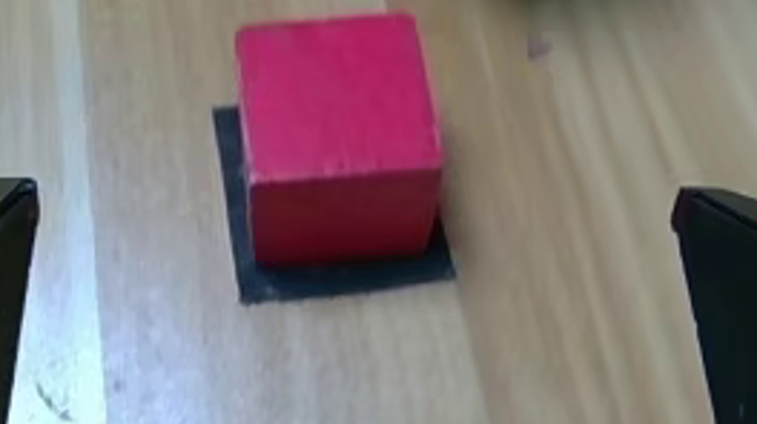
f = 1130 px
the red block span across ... 0.041 metres
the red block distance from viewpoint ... 0.238 metres
